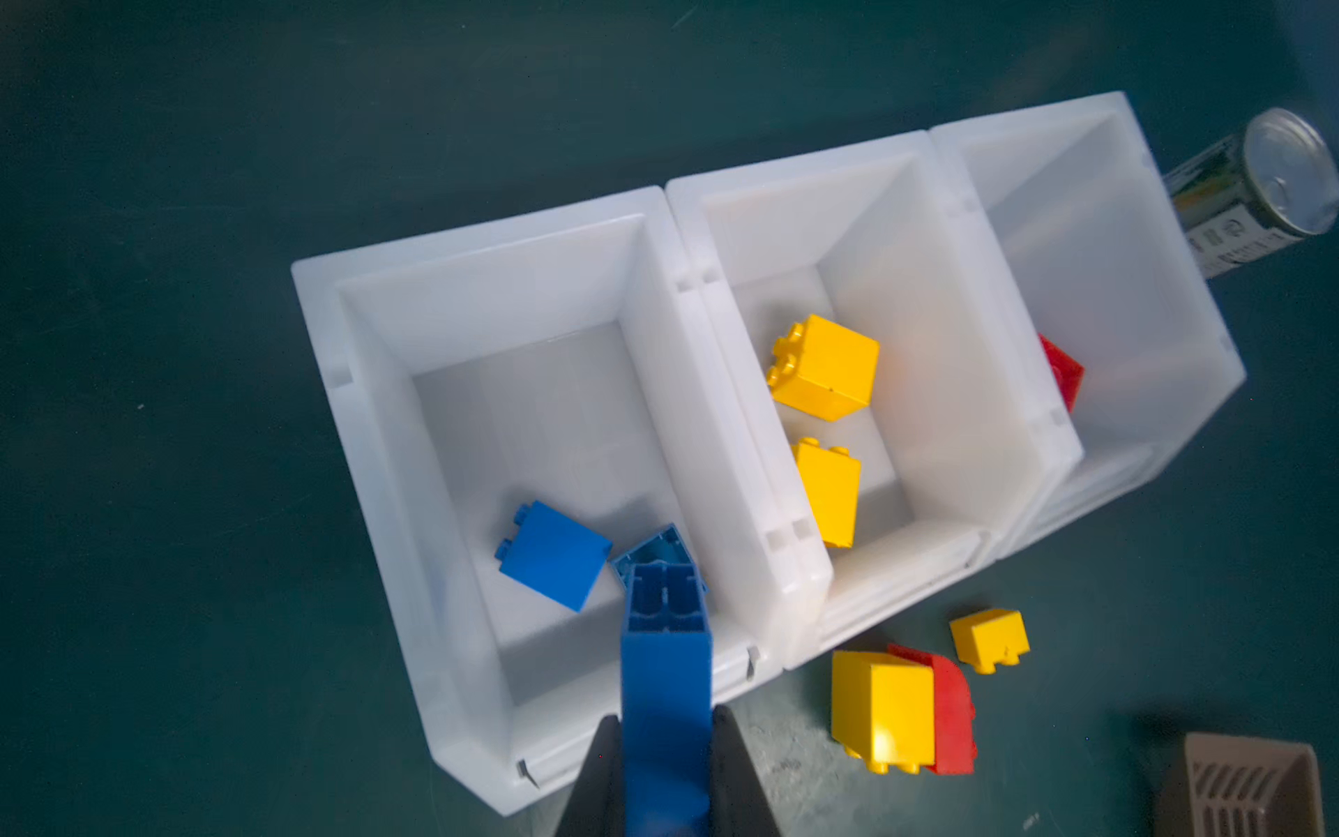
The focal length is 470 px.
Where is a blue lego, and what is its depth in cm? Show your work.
Pixel: (555, 556)
Edges: (516, 534), (597, 578)
Size in pixels = sqrt((597 - 516)^2 + (578 - 534)^2) = 92 px
Actual size: about 3.8 cm
Depth = focal length * actual size / size in pixels = 470 * 3.8 / 92 = 19.4 cm
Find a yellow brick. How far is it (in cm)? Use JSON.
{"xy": [820, 376], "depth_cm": 21.9}
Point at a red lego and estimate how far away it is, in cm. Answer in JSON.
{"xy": [955, 748], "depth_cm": 21.1}
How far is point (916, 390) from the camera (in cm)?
22.7
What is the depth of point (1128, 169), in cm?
22.4
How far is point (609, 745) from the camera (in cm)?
8.1
